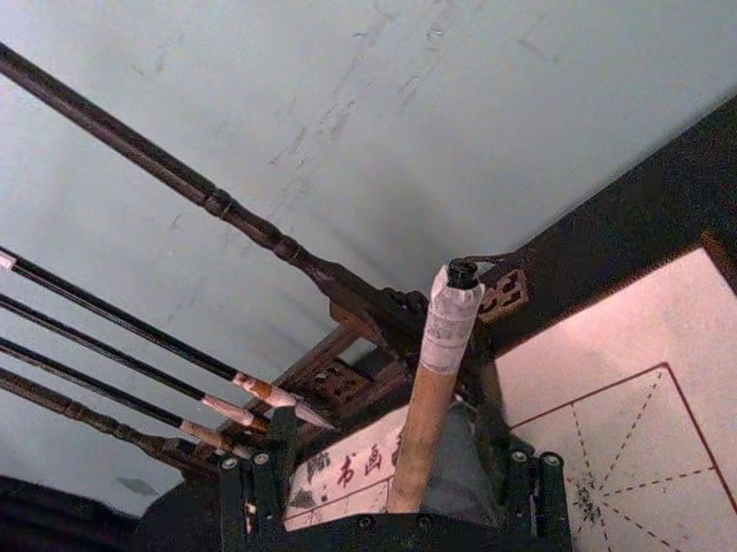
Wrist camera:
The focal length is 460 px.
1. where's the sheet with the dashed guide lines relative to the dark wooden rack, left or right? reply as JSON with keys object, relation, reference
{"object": "sheet with dashed guide lines", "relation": "right of", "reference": "dark wooden rack"}
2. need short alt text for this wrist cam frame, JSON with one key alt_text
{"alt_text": "Gripper view of a wooden stand with hanging brushes, a tan stick with a white-wrapped end, and printed paper against a pale wall"}
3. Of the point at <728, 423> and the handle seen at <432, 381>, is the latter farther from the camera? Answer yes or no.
No.
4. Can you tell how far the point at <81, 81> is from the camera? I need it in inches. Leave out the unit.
11.8
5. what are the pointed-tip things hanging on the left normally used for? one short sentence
They're normally used for calligraphy or painting with ink.
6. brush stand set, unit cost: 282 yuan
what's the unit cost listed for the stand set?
282 yuan
